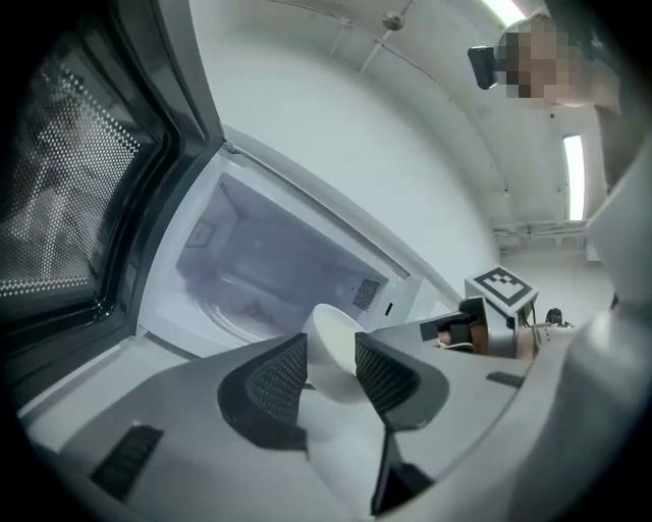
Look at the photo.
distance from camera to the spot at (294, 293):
44.8 centimetres
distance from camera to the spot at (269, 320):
28.3 centimetres
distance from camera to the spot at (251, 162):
14.5 centimetres
